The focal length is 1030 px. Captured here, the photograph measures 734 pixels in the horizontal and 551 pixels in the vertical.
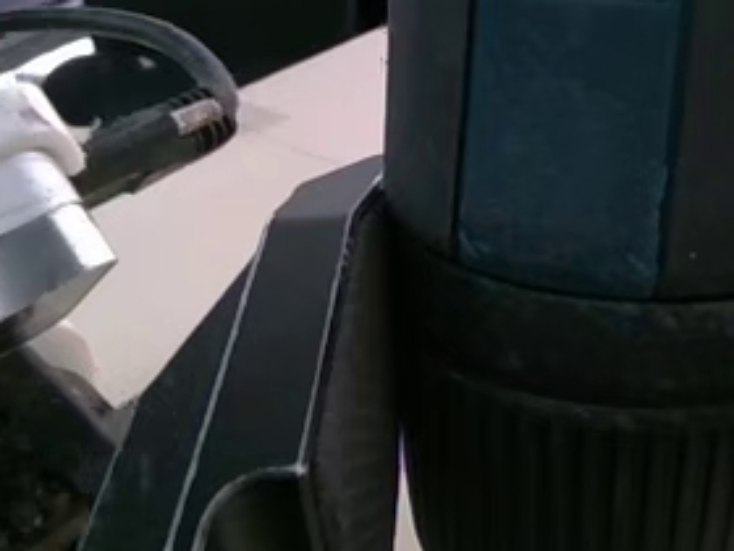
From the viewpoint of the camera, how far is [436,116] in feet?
0.25

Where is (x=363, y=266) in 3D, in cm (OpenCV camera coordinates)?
(0.0, -0.1, 7.8)

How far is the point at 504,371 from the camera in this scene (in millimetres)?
79

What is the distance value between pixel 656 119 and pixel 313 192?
0.105 ft

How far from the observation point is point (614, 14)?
6.6 centimetres

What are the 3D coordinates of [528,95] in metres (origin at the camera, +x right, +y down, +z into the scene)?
(0.011, -0.013, 0.071)

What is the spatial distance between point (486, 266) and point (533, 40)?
0.058ft

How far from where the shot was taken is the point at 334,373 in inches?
2.62

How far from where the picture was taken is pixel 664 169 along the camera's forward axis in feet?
0.23

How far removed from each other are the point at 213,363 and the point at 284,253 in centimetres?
1.2

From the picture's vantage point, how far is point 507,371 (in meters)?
0.08

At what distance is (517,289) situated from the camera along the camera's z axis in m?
0.08

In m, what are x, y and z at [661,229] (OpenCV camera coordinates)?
(0.021, -0.003, 0.071)

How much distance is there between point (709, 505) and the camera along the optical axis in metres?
0.08

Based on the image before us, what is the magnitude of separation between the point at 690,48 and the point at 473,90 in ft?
0.05

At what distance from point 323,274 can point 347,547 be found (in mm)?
18

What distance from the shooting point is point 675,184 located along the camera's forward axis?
69 mm

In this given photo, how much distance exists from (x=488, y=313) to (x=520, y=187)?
0.01 meters
